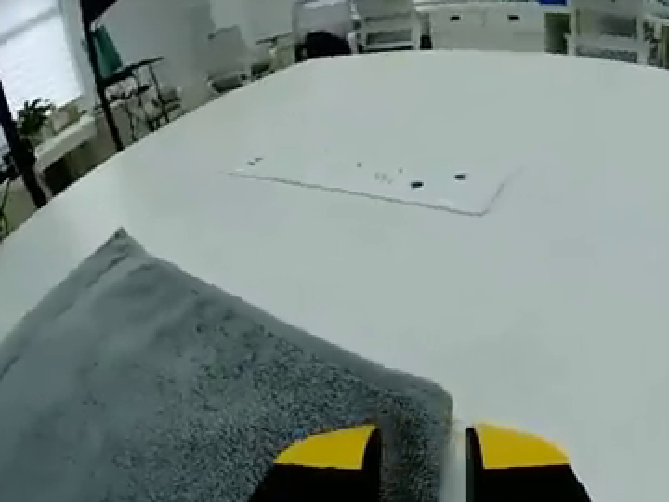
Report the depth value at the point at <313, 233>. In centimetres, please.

I'd say 27.6 cm.

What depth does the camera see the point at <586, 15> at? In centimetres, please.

Looks like 171.1 cm.

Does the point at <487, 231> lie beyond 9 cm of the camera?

yes

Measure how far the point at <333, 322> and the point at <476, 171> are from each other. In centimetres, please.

Somewhere around 17.5 cm.

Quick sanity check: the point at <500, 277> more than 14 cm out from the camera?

yes

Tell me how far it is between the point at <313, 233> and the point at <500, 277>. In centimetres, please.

Around 13.3 cm, point to point.

